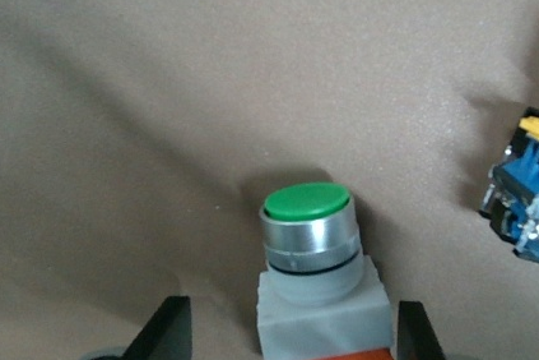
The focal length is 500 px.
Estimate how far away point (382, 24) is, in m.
0.141
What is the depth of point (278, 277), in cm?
13.6
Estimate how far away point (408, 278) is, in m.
0.163
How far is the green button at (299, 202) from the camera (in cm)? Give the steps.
Real size: about 2.4 cm
Edges: (264, 207), (350, 195)
Apparent size = sqrt((350 - 264)^2 + (207 - 195)^2) = 87 px
Distance from the camera = focal length * real size / apparent size = 500 * 2.4 / 87 = 13.8 cm
